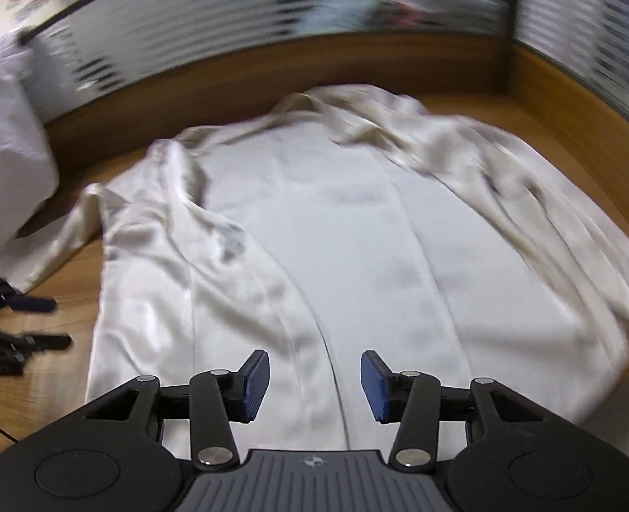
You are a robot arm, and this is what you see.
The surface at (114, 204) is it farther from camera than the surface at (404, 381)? Yes
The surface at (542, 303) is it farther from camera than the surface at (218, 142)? No
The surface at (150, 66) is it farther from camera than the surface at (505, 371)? Yes
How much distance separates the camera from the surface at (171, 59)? 52.6 centimeters
